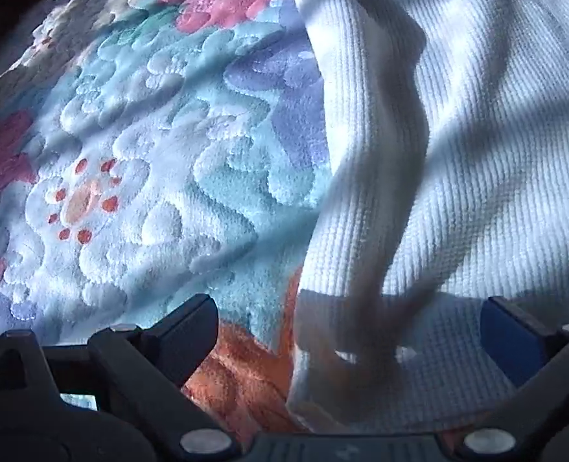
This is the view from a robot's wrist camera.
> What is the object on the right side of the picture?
a white ribbed cloth
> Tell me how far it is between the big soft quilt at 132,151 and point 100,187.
About 2.5cm
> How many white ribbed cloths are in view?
There is one white ribbed cloth.
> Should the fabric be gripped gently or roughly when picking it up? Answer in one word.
Gently
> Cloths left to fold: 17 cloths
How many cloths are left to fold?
17 cloths
